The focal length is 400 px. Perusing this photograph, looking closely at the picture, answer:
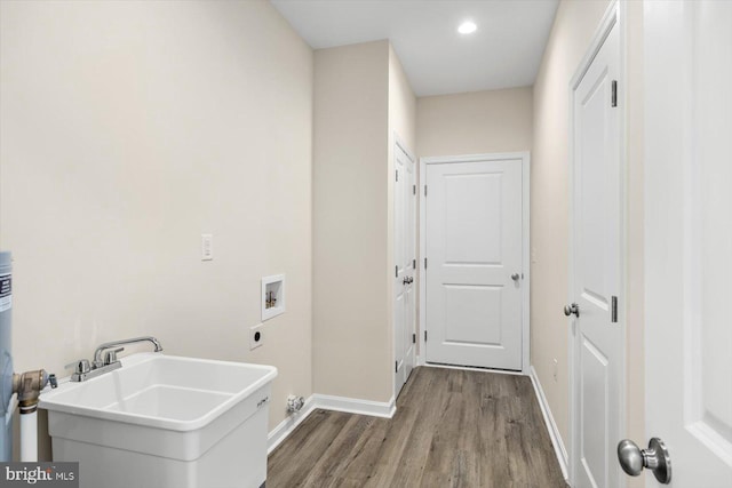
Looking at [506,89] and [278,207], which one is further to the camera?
[506,89]

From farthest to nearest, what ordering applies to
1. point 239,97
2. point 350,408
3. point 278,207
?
point 350,408, point 278,207, point 239,97

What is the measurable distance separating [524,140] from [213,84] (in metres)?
2.99

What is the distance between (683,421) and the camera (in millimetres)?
580

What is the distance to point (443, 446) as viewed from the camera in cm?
250

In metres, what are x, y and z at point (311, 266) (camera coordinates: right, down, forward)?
(-0.42, 0.18, 3.05)

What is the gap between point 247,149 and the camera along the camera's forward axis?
2209mm

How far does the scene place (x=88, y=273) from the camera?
1329 millimetres

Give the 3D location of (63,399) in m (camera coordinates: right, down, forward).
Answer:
(-0.86, 0.44, 1.13)

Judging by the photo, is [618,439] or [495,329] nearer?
[618,439]

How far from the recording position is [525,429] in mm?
2719

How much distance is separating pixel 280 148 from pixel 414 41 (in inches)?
52.6

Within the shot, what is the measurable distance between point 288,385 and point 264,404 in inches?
56.1

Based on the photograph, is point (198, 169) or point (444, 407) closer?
point (198, 169)

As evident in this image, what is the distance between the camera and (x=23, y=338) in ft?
3.71

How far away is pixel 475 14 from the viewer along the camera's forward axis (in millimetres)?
2617

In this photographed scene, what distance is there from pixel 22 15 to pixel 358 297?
7.60 feet

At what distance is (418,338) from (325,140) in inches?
89.8

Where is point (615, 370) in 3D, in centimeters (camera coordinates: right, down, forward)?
(87, 44, 139)

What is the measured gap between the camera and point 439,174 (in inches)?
161

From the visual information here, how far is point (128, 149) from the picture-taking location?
57.6 inches

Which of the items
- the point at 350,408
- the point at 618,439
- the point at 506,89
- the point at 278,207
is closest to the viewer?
the point at 618,439

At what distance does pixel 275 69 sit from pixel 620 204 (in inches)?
82.1
